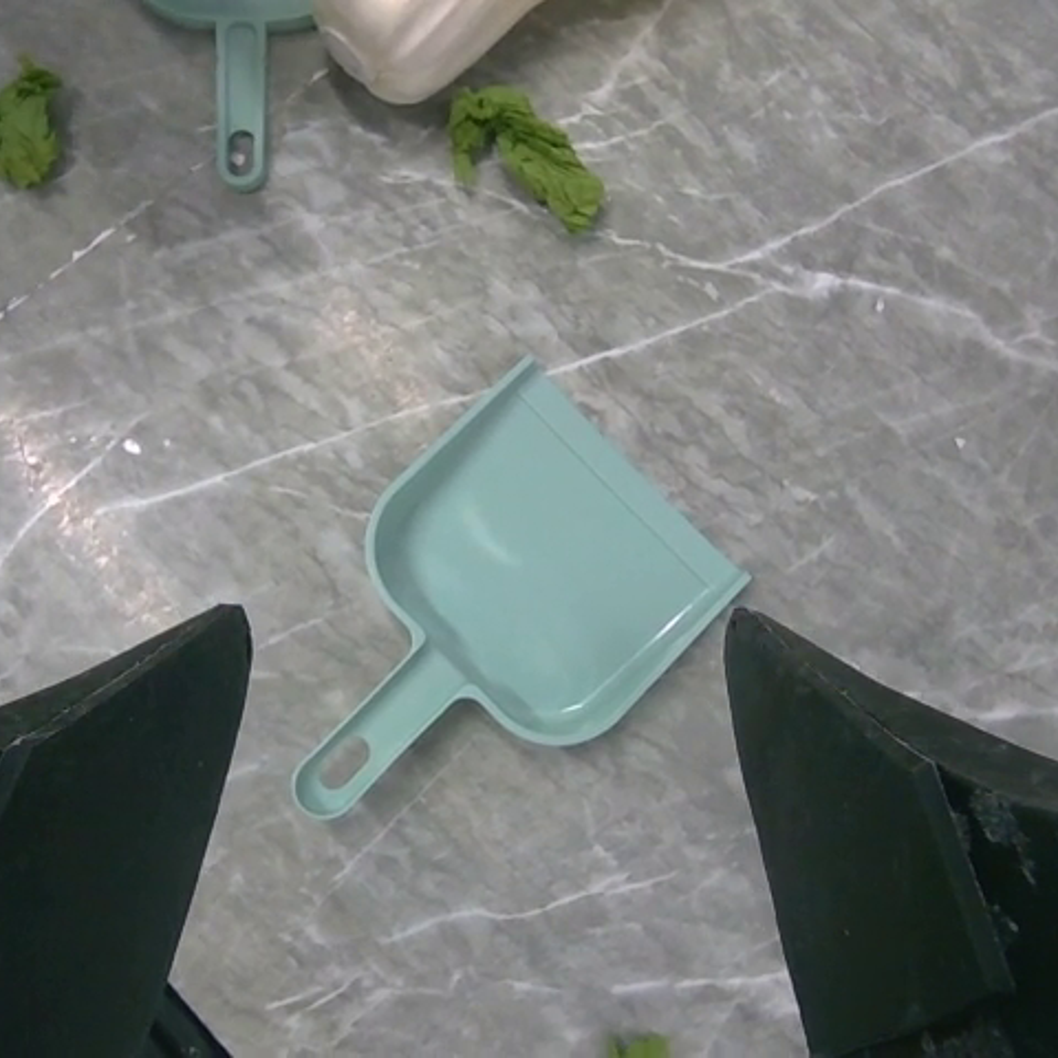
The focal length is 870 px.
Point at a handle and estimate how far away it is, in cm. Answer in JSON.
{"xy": [422, 688], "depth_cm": 36.2}
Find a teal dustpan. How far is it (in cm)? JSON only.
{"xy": [245, 170], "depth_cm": 40.2}
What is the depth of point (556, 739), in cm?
36.9
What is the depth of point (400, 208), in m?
0.406
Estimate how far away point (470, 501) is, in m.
0.396
